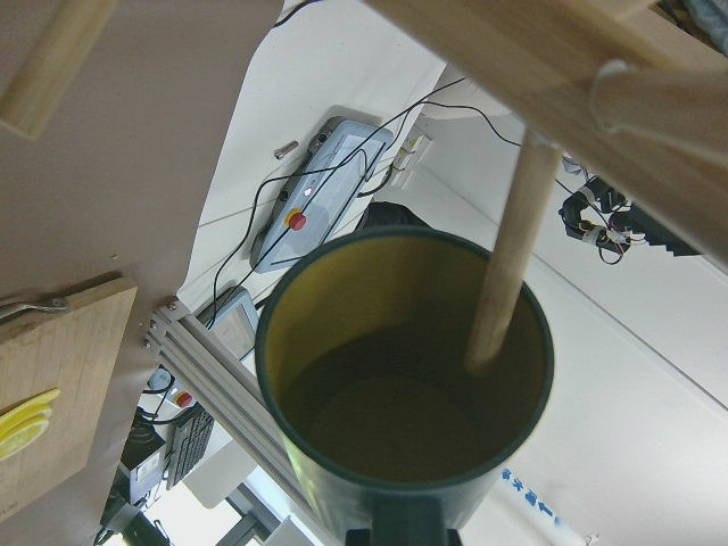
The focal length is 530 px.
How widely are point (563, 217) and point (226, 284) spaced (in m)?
0.638

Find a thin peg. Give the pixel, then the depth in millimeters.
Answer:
(506,261), 133 millimeters

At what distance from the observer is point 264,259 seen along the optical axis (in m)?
0.872

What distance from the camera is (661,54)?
88mm

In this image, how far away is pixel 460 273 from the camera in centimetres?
15.9

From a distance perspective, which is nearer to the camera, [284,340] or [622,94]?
[622,94]

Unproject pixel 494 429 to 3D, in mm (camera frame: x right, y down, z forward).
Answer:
(41, 48, 167)

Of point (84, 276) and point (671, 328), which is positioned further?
point (671, 328)

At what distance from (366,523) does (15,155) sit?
289 millimetres

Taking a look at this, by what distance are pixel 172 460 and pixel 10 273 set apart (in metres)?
1.051

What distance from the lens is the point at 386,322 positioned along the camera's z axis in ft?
0.594

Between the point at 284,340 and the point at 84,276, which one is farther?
the point at 84,276

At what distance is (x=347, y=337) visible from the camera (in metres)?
0.182

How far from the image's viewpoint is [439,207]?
98.61 inches

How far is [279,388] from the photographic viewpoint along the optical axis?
15.3 centimetres

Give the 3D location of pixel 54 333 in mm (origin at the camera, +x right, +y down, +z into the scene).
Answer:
(-241, 45, 410)

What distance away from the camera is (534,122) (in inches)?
3.88

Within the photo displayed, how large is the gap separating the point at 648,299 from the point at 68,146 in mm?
2307
